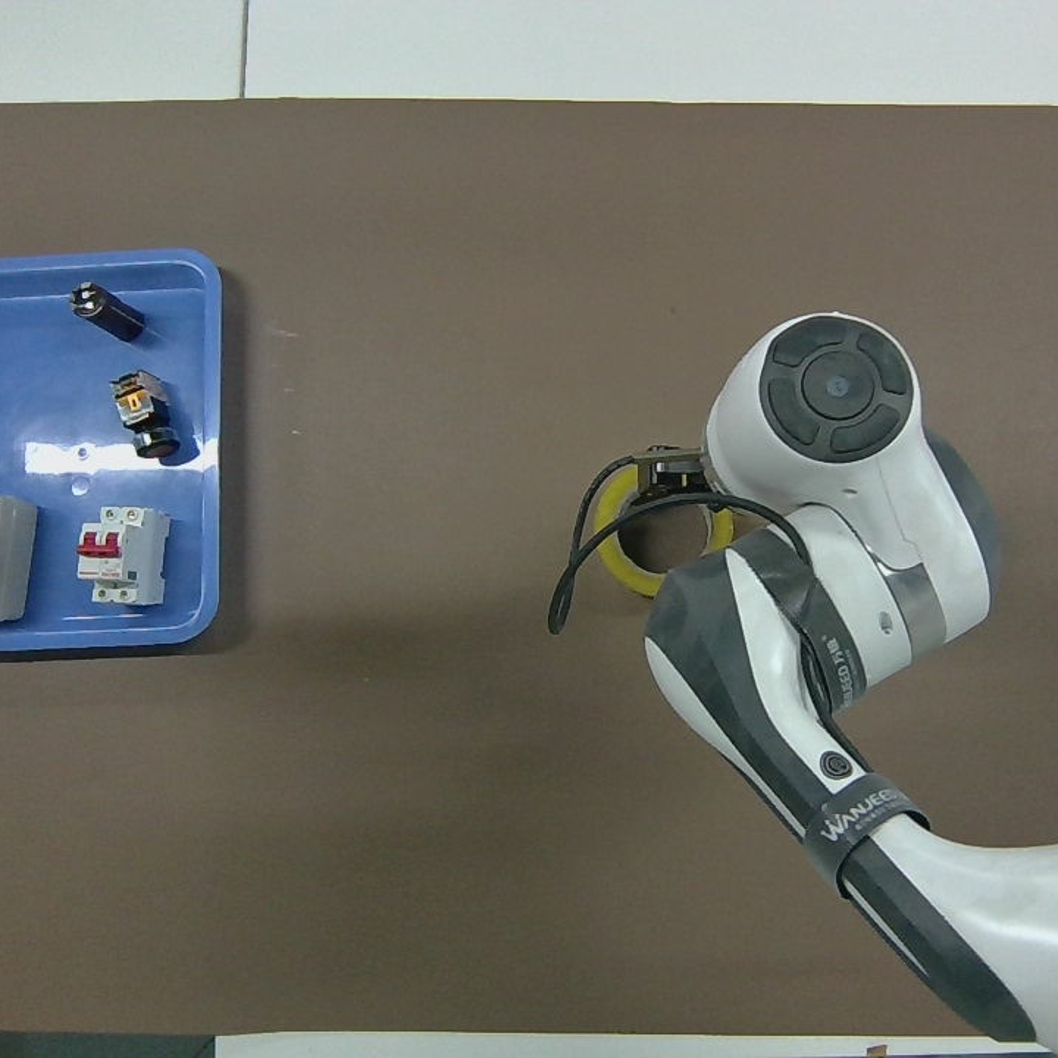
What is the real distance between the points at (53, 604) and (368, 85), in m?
0.526
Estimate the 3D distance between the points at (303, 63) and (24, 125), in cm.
25.5
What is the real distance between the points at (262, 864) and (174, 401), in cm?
39.5
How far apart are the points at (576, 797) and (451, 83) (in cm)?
63.7
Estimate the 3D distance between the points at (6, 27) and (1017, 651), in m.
1.060
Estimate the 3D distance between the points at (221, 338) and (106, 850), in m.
0.431
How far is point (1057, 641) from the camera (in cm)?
84.5
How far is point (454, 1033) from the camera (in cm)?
81.4
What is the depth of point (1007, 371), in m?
0.874
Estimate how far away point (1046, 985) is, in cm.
36.4
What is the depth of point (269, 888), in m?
0.817
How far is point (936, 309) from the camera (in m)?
0.877
